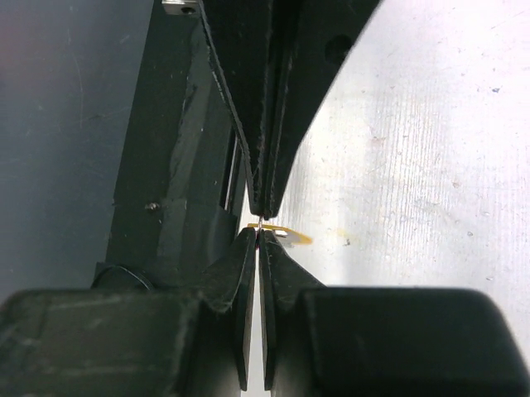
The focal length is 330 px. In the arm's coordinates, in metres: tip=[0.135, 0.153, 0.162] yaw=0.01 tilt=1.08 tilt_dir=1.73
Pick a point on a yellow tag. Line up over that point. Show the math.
Yellow tag: at (295, 240)
Where the gripper would land: (306, 249)
Error right in the picture ≈ -0.010 m
Error up in the picture ≈ 0.009 m
Picture right, in the arm's axes = (cos(yaw), sin(yaw)) = (cos(0.01), sin(0.01)) = (1.000, 0.010)
Picture up, in the arm's axes = (-sin(yaw), cos(yaw)) = (-0.010, 1.000)
Move = error right × picture right + error up × picture up = -0.010 × (1.000, 0.010) + 0.009 × (-0.010, 1.000) = (-0.010, 0.009) m
New position = tip + move = (0.135, 0.153) + (-0.010, 0.009) = (0.125, 0.162) m
Distance to move = √((-0.010)² + 0.009²) = 0.013 m
Lined up to begin with (within 0.02 m)? 0.013 < 0.02, so yes
